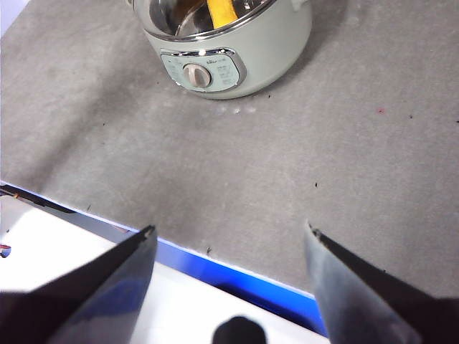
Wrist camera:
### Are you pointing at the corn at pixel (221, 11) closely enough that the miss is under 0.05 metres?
Nope.

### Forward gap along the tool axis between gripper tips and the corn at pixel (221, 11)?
That'd be 0.427 metres.

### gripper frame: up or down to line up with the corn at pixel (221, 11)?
Move up.

